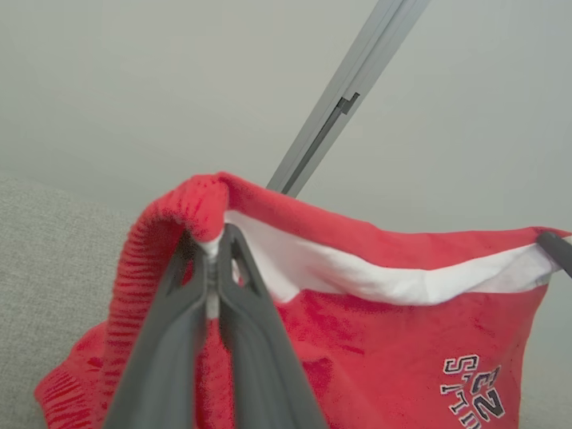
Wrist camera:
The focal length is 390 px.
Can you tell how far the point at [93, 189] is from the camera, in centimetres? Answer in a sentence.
In camera coordinates, the point at [93, 189] has a depth of 56.7 cm.
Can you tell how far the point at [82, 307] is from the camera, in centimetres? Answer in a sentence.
In camera coordinates, the point at [82, 307] has a depth of 20.9 cm.
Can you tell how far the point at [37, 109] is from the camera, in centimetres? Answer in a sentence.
In camera coordinates, the point at [37, 109] has a depth of 48.9 cm.
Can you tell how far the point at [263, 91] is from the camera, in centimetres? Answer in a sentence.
In camera coordinates, the point at [263, 91] has a depth of 55.8 cm.
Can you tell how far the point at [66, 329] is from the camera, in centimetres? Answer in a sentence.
In camera coordinates, the point at [66, 329] has a depth of 19.2 cm.
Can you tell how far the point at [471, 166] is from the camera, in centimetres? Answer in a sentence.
In camera coordinates, the point at [471, 166] has a depth of 72.0 cm.
